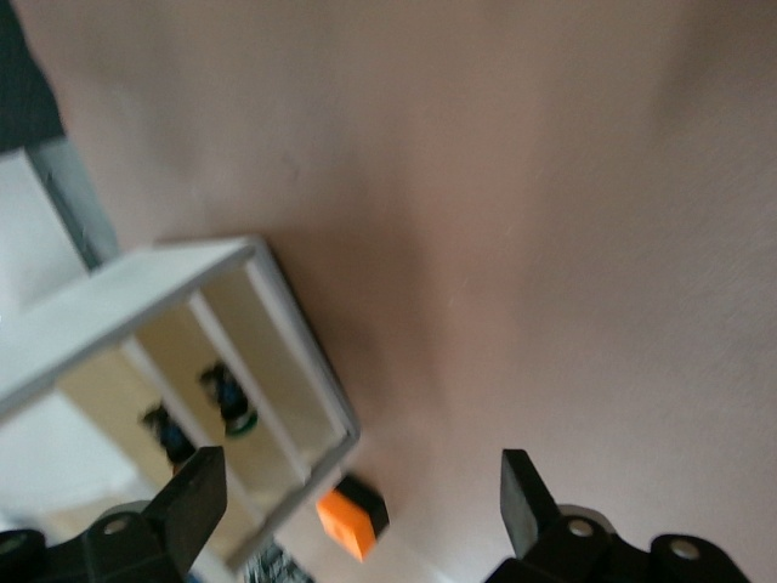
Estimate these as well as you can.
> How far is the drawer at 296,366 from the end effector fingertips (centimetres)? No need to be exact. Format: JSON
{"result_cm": 38}
